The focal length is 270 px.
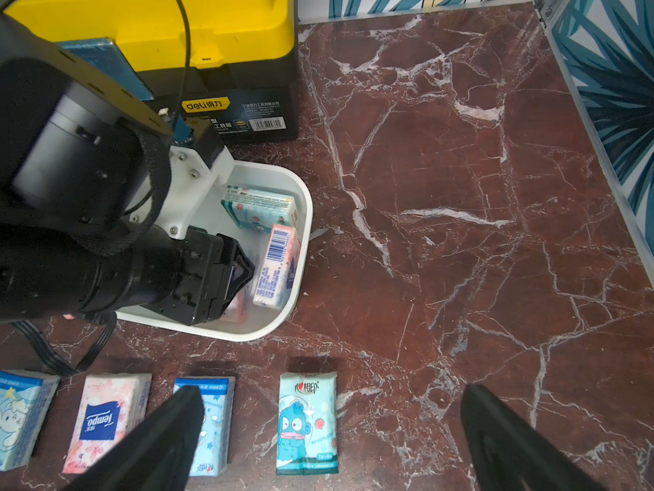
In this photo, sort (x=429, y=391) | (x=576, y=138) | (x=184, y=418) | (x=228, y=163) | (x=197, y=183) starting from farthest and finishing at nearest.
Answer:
(x=576, y=138) > (x=429, y=391) > (x=228, y=163) > (x=197, y=183) > (x=184, y=418)

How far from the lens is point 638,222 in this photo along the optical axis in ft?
1.18

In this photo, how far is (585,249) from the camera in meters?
0.31

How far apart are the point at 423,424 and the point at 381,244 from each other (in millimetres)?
175

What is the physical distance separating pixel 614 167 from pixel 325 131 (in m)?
0.41

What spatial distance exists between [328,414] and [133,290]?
0.18 meters

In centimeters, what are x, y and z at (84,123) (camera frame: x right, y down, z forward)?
(-9.6, -4.5, 11.0)

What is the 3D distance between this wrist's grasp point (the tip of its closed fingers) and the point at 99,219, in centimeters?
12.9

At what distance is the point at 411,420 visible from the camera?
0.884ft

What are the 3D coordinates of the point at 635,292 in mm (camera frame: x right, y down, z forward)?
(330, 47, 290)

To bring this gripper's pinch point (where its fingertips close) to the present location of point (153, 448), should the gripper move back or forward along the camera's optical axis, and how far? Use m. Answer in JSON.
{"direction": "back", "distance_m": 0.024}

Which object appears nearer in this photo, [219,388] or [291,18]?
[291,18]

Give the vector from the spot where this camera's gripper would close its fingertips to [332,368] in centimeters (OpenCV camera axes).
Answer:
(0.4, 7.0, 19.2)

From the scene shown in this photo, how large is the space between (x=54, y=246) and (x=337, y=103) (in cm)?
34.9

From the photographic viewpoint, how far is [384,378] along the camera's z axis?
0.28 metres

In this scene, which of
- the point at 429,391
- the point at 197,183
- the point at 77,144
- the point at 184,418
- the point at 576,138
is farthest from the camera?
the point at 576,138

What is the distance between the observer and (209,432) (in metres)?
0.25

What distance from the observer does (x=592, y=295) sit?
0.958 ft

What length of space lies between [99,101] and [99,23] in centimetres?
19.0

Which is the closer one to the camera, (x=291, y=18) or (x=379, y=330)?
(x=291, y=18)

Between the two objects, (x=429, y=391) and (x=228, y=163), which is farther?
(x=429, y=391)

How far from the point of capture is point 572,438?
0.840 feet

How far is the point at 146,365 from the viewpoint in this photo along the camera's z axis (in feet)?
0.99

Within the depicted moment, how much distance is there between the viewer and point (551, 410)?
26.4 centimetres

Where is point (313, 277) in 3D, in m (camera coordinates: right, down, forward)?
(-0.015, 0.034, 0.318)

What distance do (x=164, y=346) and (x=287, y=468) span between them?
174mm

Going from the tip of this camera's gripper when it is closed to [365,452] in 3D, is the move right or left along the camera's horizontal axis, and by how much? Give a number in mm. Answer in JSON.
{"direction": "right", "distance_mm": 35}
